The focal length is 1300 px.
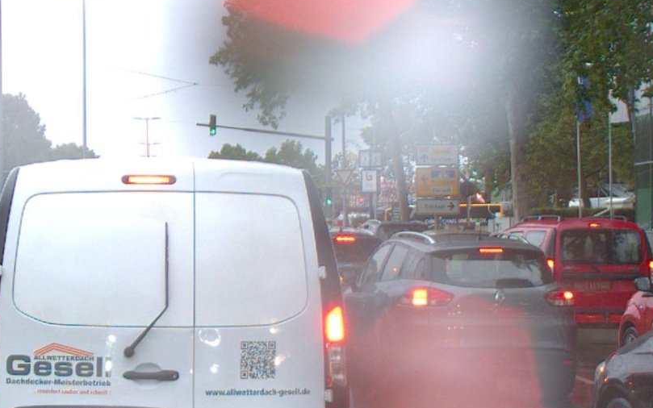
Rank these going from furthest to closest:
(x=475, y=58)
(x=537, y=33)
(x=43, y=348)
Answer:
(x=475, y=58), (x=537, y=33), (x=43, y=348)

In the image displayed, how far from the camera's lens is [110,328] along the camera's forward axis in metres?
5.39

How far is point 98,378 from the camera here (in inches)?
212

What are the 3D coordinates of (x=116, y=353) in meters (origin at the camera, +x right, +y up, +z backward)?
(-0.88, -0.60, -5.40)

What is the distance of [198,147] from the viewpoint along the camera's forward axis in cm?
554

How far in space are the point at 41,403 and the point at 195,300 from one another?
2.50ft

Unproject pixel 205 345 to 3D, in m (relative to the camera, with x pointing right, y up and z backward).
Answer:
(-0.51, -0.57, -5.43)

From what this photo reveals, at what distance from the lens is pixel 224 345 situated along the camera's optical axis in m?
5.45

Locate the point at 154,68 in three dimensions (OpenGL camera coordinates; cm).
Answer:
(-72, 54, -544)

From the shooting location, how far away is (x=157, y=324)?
17.8 feet

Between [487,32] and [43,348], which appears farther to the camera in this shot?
[487,32]

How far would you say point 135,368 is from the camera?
539cm

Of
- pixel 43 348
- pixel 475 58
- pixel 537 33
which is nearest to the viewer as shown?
pixel 43 348

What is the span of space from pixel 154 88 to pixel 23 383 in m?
1.30

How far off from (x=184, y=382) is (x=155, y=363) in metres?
0.15

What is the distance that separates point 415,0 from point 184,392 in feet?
101

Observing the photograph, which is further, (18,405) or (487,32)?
(487,32)

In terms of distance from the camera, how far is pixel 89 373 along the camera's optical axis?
17.7 ft

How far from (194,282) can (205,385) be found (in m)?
0.41

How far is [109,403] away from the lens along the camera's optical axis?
5368mm

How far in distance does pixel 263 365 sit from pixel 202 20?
4.65 feet

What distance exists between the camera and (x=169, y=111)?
544cm
